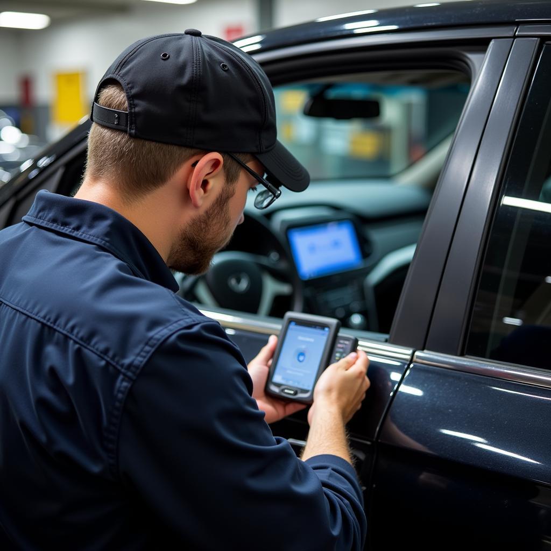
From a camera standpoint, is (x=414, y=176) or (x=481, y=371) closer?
(x=481, y=371)

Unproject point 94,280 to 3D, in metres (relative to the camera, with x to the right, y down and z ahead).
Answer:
(-0.22, 0.01, 0.83)

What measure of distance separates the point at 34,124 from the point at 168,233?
49.9 ft

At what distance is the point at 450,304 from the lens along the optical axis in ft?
3.90

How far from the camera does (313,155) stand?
9.91m

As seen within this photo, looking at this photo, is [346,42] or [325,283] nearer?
[346,42]

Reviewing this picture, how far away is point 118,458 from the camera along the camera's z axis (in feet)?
2.53

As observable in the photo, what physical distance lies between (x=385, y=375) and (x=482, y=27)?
26.8 inches

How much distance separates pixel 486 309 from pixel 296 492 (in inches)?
21.7

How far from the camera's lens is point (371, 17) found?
1457 millimetres

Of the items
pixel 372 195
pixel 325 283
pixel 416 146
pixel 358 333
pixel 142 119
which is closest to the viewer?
pixel 142 119

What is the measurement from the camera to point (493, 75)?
1.24 meters

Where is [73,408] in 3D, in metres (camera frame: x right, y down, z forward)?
(-0.24, 0.16, 0.79)

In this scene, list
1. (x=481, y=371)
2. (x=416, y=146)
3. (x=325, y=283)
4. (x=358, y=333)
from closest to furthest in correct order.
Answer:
(x=481, y=371), (x=358, y=333), (x=325, y=283), (x=416, y=146)

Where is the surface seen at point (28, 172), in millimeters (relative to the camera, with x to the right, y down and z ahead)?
(-668, -278, 1831)

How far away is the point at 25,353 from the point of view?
0.84 metres

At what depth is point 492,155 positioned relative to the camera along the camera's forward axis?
1.20 metres

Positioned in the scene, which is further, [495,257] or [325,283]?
[325,283]

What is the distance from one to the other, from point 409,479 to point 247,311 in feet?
4.03

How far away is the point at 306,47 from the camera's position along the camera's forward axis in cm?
151

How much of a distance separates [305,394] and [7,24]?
14463 mm

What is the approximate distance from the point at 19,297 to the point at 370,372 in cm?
64

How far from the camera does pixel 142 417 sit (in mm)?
756
